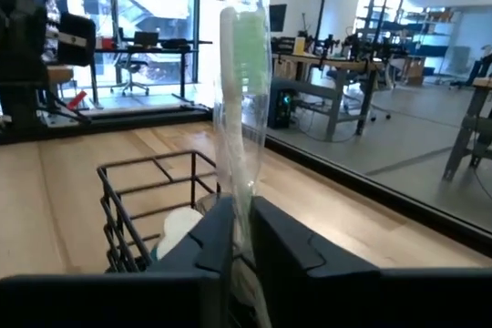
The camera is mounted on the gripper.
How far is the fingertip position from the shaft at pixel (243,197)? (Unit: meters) The fingertips are 0.013 meters from the shaft at pixel (243,197).
